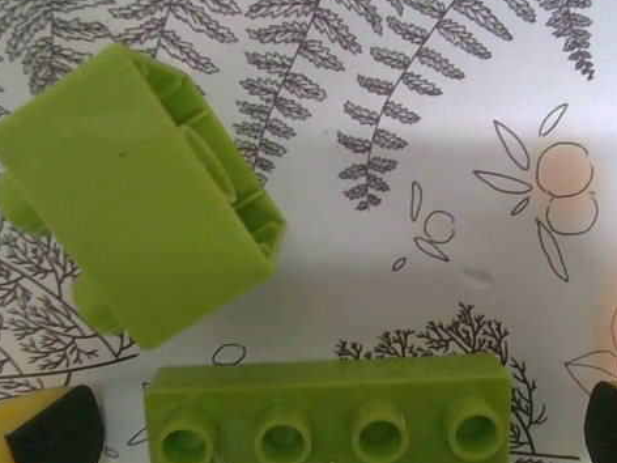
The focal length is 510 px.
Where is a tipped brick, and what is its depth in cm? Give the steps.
Position in the image: (132, 215)
Edges: (56, 84), (208, 313)
Span in pixels = √((208 − 56)² + (313 − 84)²) = 275 px
Real span ≈ 3.1 cm
Distance from the camera = focal length × real span / span in pixels = 510 × 3.1 / 275 = 5.7 cm
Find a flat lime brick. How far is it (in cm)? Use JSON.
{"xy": [328, 424], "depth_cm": 8.7}
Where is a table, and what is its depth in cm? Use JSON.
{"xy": [498, 64], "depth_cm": 8.8}
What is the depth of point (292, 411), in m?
0.09
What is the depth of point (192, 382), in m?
0.09
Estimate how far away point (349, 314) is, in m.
0.09
